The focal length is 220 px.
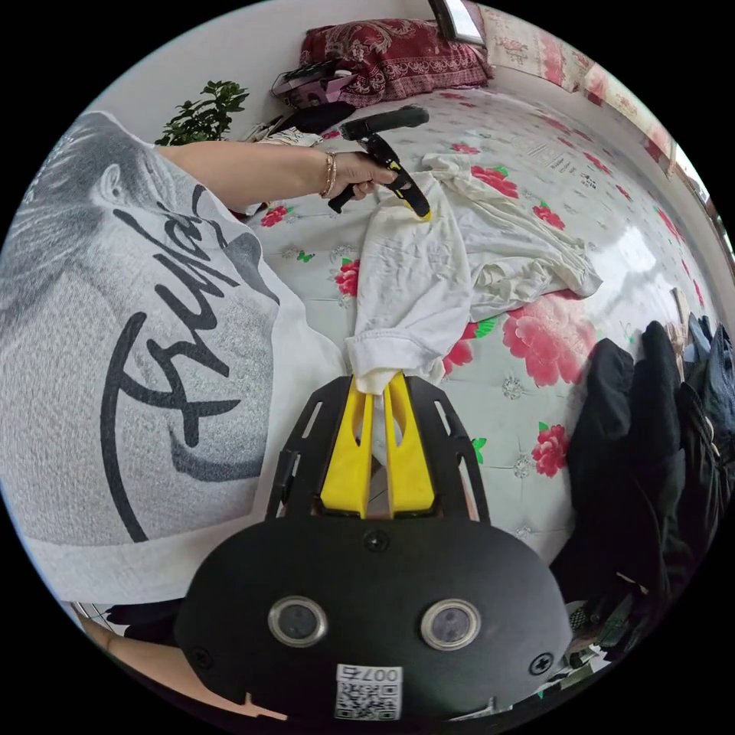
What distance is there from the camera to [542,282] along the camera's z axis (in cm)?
28.5

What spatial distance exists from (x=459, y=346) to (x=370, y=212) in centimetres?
34.4

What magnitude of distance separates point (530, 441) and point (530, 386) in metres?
0.087

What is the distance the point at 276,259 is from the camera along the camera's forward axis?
0.431m

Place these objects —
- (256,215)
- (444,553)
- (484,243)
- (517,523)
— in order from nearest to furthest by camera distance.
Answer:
(444,553), (517,523), (484,243), (256,215)

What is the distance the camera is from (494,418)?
29.0 centimetres

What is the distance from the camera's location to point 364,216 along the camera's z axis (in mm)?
396

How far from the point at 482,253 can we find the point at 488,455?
349mm

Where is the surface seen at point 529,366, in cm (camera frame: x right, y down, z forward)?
(26.5, -1.4, 28.8)

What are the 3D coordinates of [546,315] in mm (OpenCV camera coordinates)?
(318, -104, 290)

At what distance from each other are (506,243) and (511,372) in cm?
25.6

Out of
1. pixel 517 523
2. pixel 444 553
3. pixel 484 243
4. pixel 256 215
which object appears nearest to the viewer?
pixel 444 553

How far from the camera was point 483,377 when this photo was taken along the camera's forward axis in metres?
0.305

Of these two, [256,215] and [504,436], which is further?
[256,215]

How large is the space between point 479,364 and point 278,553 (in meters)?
0.341

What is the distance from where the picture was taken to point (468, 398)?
0.304 m

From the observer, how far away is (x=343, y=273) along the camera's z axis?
1.266 feet

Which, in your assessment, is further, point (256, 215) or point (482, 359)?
point (256, 215)

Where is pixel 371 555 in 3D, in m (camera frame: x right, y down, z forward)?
(0.002, 0.043, 0.041)

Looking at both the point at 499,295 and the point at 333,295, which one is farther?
the point at 333,295

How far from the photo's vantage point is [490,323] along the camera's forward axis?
0.313 meters

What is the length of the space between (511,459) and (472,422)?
0.089 metres

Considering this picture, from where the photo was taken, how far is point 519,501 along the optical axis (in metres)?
0.256
